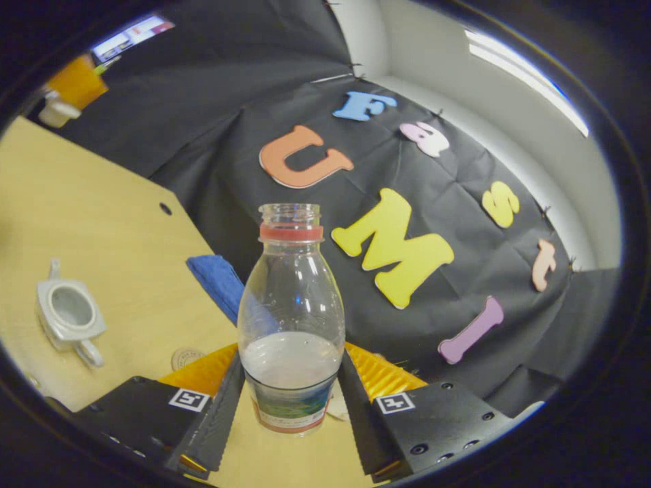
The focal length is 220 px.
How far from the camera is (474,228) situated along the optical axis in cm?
69.8

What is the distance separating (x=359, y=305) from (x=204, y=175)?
83.0 cm

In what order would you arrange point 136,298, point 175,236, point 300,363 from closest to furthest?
point 300,363
point 136,298
point 175,236

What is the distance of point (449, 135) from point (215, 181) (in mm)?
1158

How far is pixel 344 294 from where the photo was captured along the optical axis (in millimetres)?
625

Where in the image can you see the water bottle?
[291, 318]

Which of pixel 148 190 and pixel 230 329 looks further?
pixel 148 190

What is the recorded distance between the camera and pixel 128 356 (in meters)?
0.153

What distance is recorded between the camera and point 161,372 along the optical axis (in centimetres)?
17.8

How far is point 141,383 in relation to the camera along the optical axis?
0.051 metres

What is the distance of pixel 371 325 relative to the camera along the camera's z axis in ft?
1.958

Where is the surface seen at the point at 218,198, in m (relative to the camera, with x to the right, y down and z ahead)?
(-0.390, -0.197, 0.723)

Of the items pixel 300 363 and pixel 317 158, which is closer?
pixel 300 363

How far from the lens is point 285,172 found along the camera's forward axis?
2.487ft

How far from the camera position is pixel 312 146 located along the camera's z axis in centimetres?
82.1

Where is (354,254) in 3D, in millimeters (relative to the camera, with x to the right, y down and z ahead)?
(88, 36, 657)

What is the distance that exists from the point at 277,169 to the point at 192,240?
0.427m

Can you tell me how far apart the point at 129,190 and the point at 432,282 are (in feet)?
3.248
